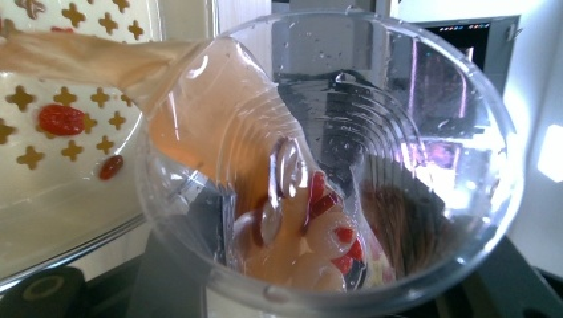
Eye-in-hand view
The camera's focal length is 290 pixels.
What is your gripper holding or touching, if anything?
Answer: A clear plastic cup is right in front of my gripper and seems to be held by it, though I can't see the contact clearly.
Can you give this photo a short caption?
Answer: Clear cup beside a perforated cream container
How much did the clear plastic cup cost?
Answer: I can't tell what the cup cost from the photo.
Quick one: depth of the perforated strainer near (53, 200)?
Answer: approx. 10.1 cm
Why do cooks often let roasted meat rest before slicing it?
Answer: Resting helps the meat keep more of its juices when it's cut.
